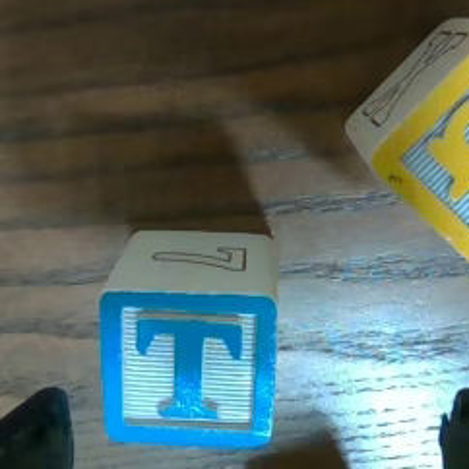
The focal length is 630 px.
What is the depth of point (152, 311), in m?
0.11
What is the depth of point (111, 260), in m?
0.14
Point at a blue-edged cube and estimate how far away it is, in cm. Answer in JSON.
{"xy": [190, 295], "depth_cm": 10.3}
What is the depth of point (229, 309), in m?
0.10
